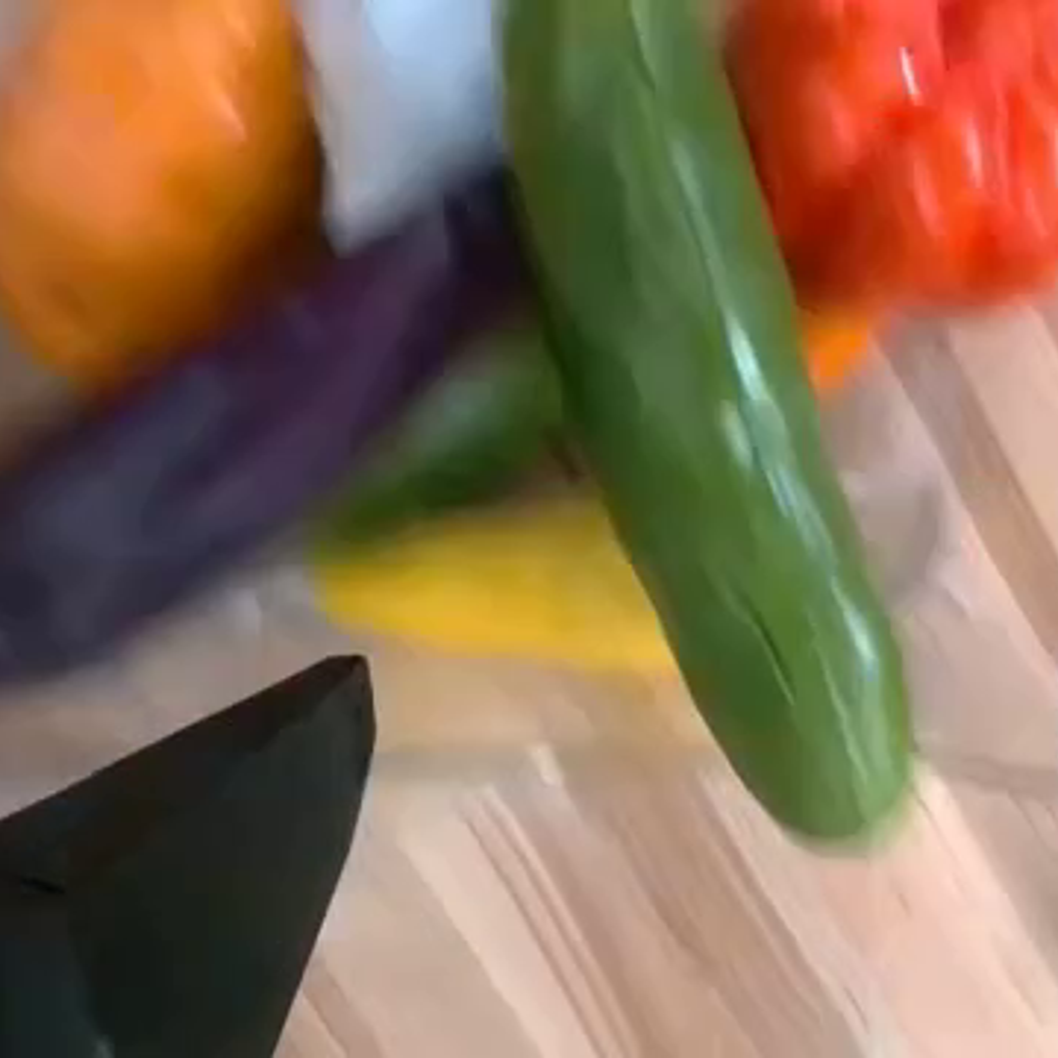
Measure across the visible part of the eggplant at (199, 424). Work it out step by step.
Actual size ≈ 3.7 cm
Edge pixels: (155, 361), (277, 538)
Apparent size = √((277 − 155)² + (538 − 361)²) = 215 px
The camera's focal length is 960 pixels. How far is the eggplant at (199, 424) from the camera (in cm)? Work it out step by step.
Distance from the camera = focal length × actual size ÷ apparent size = 960 × 3.7 ÷ 215 = 16.5 cm
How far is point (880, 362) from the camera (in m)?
0.257
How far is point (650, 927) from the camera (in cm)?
26.4
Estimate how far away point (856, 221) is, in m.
0.170
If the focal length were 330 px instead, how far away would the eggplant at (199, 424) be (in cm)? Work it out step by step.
Distance from the camera = focal length × actual size ÷ apparent size = 330 × 3.7 ÷ 215 = 5.7 cm
